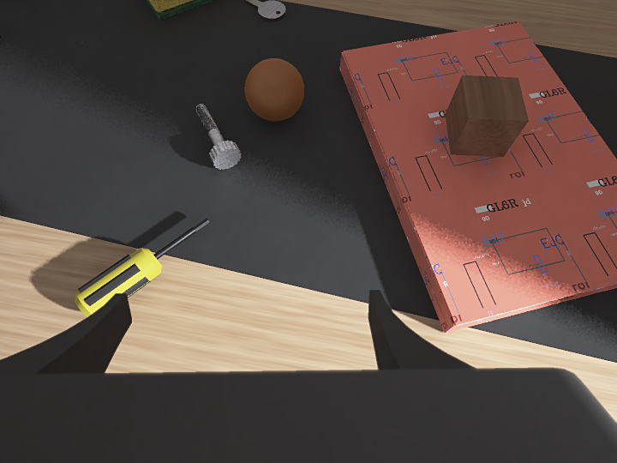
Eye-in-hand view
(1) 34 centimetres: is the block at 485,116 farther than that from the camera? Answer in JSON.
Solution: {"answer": false}
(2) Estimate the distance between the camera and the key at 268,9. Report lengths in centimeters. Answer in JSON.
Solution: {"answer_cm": 34.2}
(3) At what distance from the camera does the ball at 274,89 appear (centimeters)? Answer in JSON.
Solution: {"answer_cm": 26.2}
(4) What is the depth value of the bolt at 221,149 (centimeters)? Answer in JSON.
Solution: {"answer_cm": 25.9}
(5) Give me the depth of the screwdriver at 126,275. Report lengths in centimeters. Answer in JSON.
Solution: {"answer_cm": 22.2}
